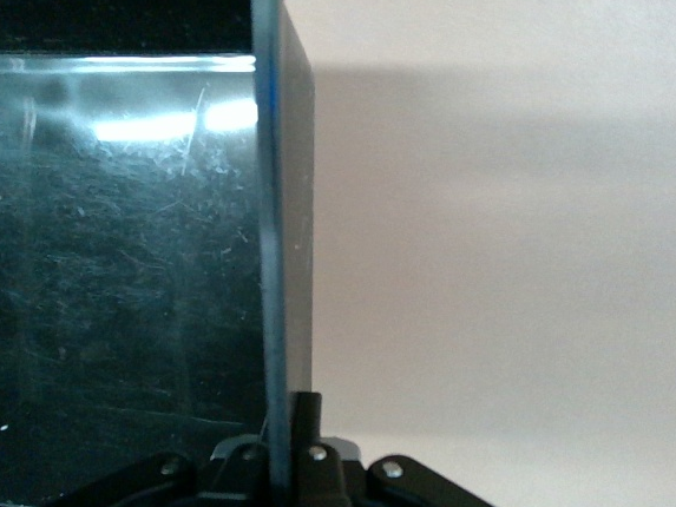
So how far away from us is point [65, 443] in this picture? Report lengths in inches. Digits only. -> 9.6
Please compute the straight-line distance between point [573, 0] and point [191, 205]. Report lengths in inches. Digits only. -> 8.9
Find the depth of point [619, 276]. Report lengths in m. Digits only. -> 0.305
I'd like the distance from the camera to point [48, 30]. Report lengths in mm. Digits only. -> 180
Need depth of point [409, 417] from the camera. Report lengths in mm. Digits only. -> 349
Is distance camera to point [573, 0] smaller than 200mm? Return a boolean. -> false
